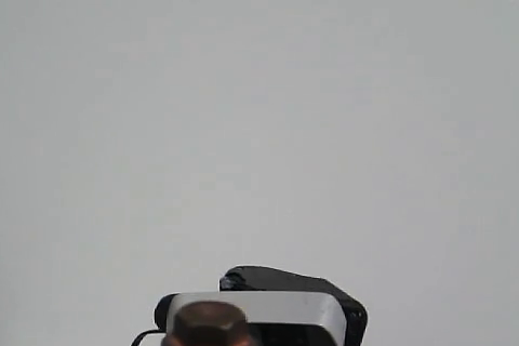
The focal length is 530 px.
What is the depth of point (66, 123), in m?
0.703
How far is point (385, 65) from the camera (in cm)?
59.2
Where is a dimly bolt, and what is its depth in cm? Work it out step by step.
Location: (207, 324)
Endpoints: (173, 324), (247, 328)
Apparent span = √((247 − 173)² + (328 − 324)²) = 74 px
Physical span ≈ 1.5 cm
Distance = focal length × physical span ÷ apparent span = 530 × 1.5 ÷ 74 = 10.7 cm
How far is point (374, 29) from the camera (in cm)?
58.8
